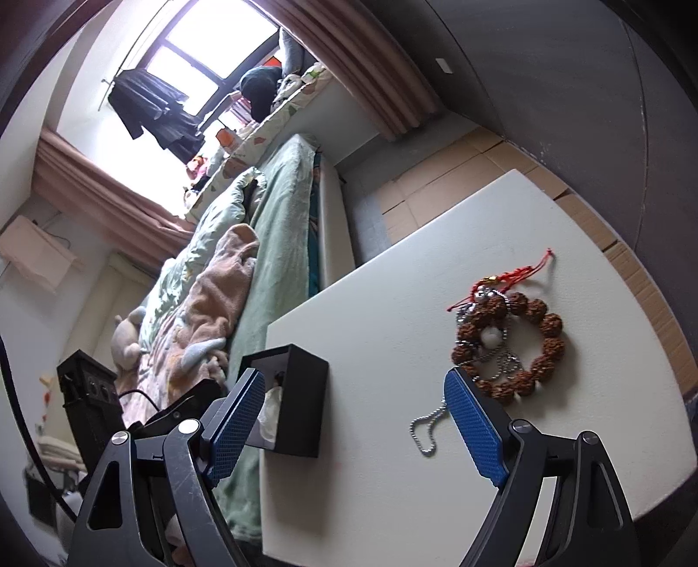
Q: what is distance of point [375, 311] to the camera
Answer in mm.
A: 301
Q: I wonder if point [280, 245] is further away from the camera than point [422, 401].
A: yes
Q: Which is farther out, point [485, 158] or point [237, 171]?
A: point [237, 171]
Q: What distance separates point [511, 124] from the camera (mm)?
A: 721
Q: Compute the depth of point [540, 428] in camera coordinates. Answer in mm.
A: 139
